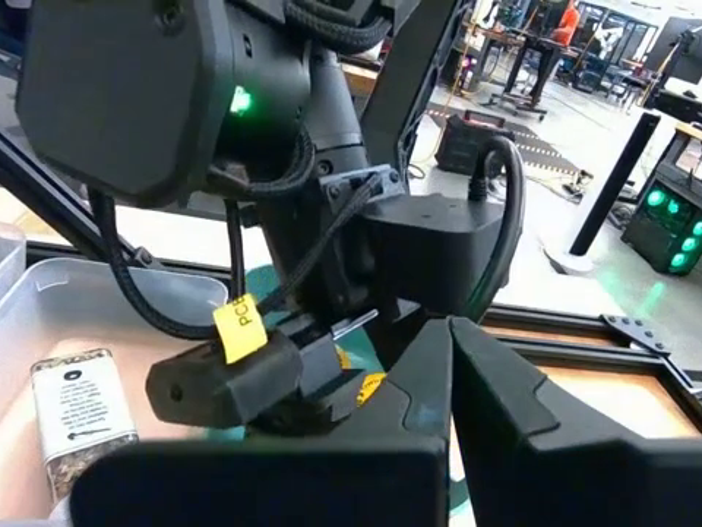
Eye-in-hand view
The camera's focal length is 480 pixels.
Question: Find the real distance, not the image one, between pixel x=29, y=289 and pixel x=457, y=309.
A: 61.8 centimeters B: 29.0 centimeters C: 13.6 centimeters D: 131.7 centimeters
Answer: B: 29.0 centimeters

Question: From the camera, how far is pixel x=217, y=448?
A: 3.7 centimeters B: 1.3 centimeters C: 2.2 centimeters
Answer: A: 3.7 centimeters

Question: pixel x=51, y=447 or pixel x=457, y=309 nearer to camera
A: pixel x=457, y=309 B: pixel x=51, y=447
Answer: A: pixel x=457, y=309

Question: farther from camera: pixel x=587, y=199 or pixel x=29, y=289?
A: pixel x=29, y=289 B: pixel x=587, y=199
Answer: B: pixel x=587, y=199

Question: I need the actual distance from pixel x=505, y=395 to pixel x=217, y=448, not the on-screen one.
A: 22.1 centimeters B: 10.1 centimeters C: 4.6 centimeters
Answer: C: 4.6 centimeters

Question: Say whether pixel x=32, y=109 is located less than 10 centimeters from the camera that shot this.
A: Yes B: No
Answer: B: No

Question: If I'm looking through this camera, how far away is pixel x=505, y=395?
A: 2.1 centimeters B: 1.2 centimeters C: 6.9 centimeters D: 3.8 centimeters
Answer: C: 6.9 centimeters

